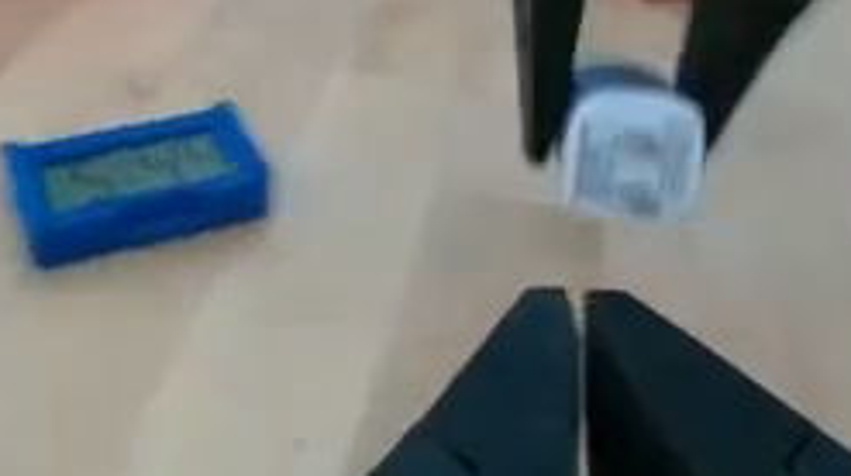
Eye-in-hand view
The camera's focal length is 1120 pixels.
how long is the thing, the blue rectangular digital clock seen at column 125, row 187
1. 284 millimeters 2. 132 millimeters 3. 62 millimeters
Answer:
3
